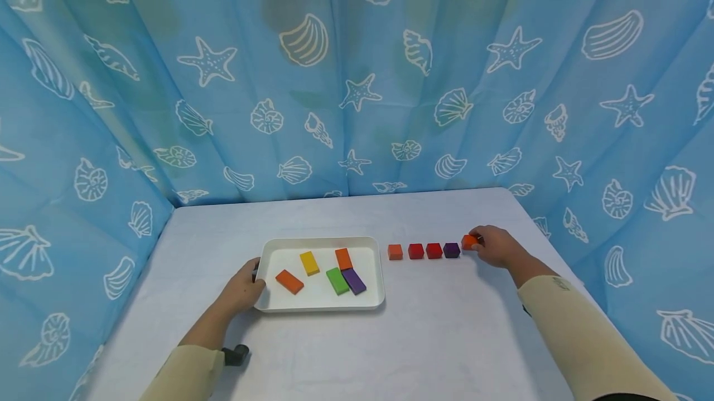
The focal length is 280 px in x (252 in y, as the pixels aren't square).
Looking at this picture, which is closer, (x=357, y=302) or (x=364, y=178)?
(x=357, y=302)

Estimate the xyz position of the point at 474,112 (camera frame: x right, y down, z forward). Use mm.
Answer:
(302, -241, 676)

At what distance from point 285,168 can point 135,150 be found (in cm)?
36.3

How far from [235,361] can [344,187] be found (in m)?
0.51

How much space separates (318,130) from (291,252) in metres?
0.33

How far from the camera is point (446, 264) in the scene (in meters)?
0.66

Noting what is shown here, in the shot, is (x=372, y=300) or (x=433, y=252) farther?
(x=433, y=252)

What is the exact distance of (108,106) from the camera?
600mm

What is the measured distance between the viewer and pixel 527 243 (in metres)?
0.68

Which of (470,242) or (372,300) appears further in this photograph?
(470,242)

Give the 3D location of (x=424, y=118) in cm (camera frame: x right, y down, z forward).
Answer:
(17.6, -21.9, 66.0)

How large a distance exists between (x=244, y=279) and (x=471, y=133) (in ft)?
2.16

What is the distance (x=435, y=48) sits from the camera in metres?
0.54

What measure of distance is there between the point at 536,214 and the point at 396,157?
20.15 inches

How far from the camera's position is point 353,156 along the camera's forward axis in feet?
2.42

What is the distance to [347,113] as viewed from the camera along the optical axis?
2.118 ft

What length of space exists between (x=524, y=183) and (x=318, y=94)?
2.247 feet

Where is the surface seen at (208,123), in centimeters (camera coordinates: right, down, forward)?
(-31.1, -18.8, 60.5)

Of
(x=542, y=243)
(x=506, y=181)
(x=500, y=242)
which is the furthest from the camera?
(x=506, y=181)

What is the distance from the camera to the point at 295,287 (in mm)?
606

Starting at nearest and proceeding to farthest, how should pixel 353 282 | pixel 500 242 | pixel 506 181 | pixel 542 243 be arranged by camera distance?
pixel 500 242 < pixel 353 282 < pixel 542 243 < pixel 506 181

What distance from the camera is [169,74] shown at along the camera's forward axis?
540 millimetres

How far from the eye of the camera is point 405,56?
55.7 centimetres
